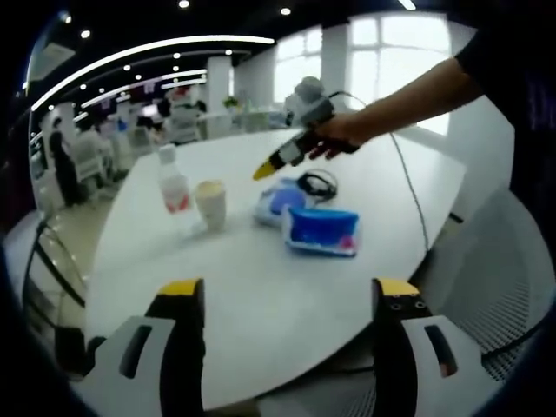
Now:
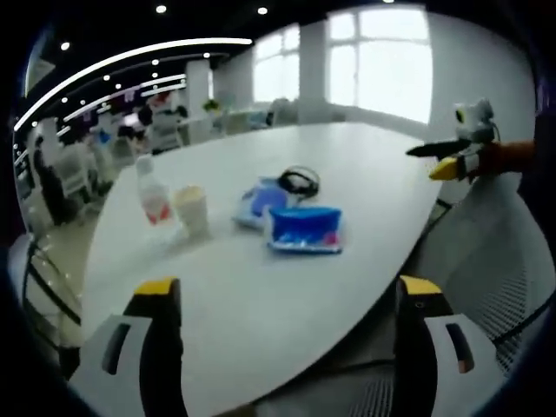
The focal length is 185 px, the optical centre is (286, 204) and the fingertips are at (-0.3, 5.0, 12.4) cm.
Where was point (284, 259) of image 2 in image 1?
[300, 258]
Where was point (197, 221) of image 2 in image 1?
[217, 215]
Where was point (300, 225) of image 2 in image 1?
[318, 226]
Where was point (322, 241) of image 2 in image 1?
[338, 244]
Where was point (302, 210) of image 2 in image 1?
[320, 212]
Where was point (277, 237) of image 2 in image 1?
[295, 236]
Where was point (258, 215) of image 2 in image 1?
[276, 213]
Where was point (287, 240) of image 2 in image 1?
[305, 240]
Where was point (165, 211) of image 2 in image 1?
[184, 202]
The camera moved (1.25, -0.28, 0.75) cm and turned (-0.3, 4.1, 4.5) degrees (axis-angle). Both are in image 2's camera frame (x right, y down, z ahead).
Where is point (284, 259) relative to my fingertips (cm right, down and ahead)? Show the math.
Match in image 1: (300, 258)
Lens distortion: small
Corrected for the turn = (300, 258) rotated by (0.3, -4.1, -4.5) degrees = (291, 256)
Shift in x = 291 − 284 = 7 px, too small to triangulate
Depth ≈ 29.1 cm
Right of the camera ≈ -0.2 cm
Down from the camera ≈ 8.9 cm
Offset = (right, down, depth) − fingertips = (-0.2, 8.9, 29.1) − (-0.3, 5.0, 12.4) = (0.1, 3.9, 16.7) cm
Between the fingers? no
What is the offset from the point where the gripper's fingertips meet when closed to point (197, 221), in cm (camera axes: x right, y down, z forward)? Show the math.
Match in image 1: (217, 215)
Lens distortion: small
Corrected for the turn = (217, 215) rotated by (0.3, -4.1, -4.5) degrees = (203, 220)
Shift in x = 203 − 197 = 6 px, too small to triangulate
Depth ≈ 31.6 cm
Right of the camera ≈ -16.5 cm
Down from the camera ≈ 3.3 cm
Offset = (right, down, depth) − fingertips = (-16.5, 3.3, 31.6) − (-0.3, 5.0, 12.4) = (-16.2, -1.7, 19.2) cm
Between the fingers? no
